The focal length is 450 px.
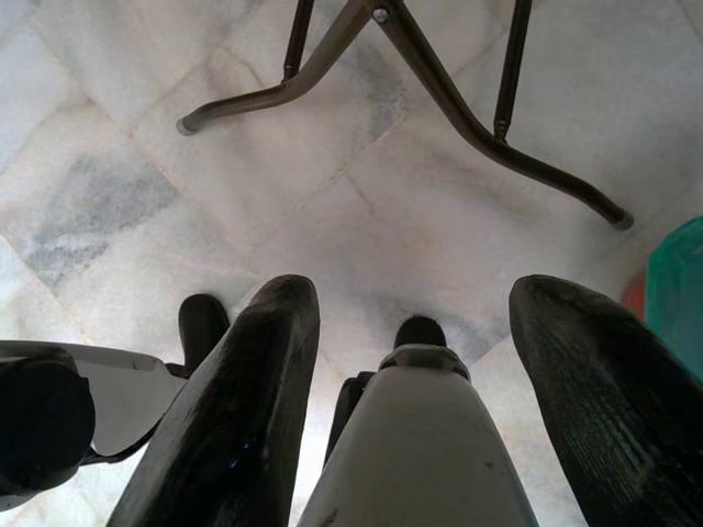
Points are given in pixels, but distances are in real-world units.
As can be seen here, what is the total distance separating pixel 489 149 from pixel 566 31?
0.972 ft

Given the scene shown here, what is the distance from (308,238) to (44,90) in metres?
0.490

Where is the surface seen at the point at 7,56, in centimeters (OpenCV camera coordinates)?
(-55.5, -32.6, 71.1)

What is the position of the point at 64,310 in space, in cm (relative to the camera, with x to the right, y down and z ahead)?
(-43.4, 7.5, 66.2)

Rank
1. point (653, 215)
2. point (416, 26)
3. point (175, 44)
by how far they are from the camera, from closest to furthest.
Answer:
point (416, 26)
point (653, 215)
point (175, 44)

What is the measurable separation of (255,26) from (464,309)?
0.516m

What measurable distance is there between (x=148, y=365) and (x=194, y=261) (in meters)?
0.272

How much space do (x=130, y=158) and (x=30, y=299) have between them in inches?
10.29

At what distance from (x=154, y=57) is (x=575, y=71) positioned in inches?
24.34

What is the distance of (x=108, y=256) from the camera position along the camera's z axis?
66.2cm

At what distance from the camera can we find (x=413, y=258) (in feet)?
2.026

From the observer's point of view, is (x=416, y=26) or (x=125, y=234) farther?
(x=125, y=234)

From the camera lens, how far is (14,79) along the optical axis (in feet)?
2.314

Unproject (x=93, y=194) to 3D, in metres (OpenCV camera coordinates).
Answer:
(-0.395, -0.099, 0.672)

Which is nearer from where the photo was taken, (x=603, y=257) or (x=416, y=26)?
(x=416, y=26)

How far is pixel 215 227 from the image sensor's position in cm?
64.8

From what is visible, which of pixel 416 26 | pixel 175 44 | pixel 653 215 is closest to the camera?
pixel 416 26

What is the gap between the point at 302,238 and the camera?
2.081 ft

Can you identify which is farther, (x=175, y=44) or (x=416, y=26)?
(x=175, y=44)

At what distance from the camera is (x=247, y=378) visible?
0.061m

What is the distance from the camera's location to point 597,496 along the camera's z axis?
67 millimetres

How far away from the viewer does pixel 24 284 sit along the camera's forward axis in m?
0.673

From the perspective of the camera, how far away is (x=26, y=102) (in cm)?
69.9
